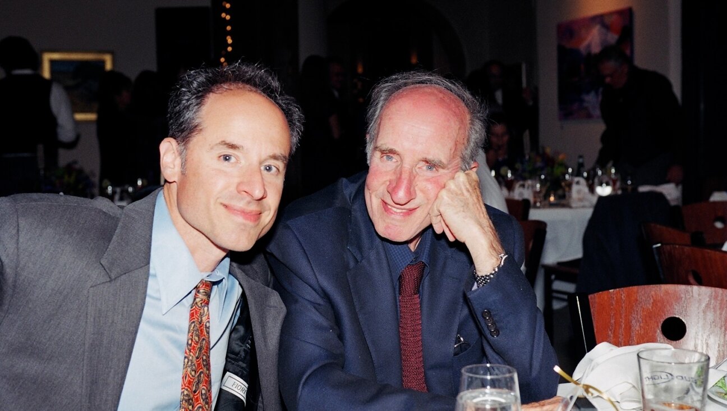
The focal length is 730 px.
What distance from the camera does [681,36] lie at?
263 inches

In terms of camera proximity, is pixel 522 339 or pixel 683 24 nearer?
pixel 522 339

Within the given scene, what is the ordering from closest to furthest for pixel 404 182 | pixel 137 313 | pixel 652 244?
pixel 137 313, pixel 404 182, pixel 652 244

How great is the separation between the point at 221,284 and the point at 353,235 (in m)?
0.35

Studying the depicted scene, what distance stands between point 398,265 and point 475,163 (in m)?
0.37

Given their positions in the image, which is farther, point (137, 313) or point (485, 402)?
point (137, 313)

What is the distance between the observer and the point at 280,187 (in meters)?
1.65

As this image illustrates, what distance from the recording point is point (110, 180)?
284 inches

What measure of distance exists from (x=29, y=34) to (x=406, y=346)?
8.77 meters

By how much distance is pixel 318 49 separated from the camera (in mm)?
7469

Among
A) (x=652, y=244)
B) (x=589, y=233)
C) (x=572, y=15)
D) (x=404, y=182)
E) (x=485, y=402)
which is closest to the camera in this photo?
(x=485, y=402)

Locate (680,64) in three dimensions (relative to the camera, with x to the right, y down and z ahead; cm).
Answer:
(307, -136, 704)

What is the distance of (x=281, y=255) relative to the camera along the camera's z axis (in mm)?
1748

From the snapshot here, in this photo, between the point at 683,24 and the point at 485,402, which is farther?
the point at 683,24

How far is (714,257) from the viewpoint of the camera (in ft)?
7.32

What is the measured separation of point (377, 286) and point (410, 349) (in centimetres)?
18

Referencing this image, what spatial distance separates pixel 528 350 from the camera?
1.61 metres

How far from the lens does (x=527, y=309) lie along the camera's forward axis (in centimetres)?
164

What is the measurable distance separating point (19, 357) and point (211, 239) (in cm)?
44

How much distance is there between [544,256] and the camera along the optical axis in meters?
4.72

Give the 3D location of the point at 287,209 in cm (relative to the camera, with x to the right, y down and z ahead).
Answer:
(-20, 1, 189)

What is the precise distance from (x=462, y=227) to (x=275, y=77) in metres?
0.58

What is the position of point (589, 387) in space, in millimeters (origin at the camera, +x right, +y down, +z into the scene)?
(420, 338, 1349)
